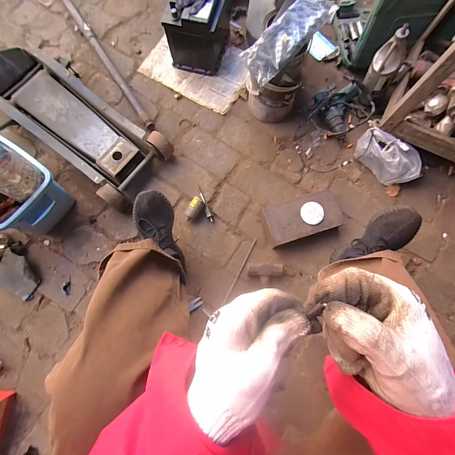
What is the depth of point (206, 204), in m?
0.78
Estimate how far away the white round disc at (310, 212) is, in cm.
71.8
